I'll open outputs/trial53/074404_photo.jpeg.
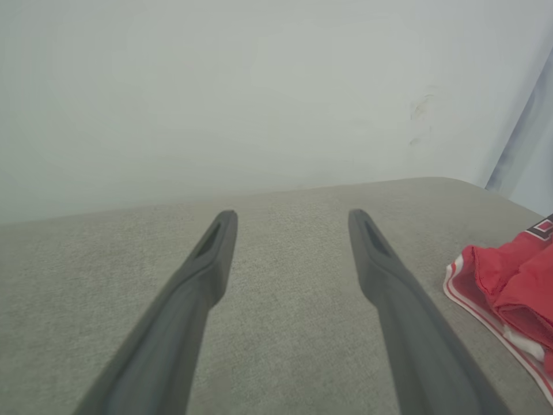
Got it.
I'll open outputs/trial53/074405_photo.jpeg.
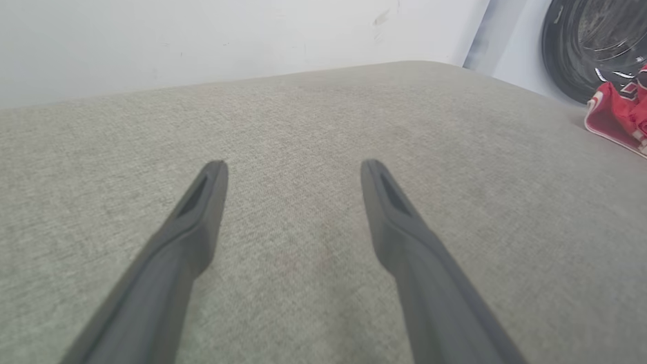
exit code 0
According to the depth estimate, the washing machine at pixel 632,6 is 87.0 centimetres from the camera.
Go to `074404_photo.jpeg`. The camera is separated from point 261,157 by 59.3 centimetres.
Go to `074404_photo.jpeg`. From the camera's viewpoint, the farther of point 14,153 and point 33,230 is point 14,153.
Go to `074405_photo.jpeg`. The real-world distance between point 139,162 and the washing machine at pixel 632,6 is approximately 126.0 centimetres.
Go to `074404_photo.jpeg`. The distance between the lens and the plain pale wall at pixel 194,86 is 47.9 centimetres.
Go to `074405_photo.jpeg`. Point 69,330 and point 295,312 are 6.9 centimetres apart.
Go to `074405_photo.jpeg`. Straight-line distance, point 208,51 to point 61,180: 37.9 centimetres.
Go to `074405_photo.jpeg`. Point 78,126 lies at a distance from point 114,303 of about 18.0 centimetres.
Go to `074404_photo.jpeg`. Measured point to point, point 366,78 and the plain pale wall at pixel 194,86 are 36.2 centimetres apart.
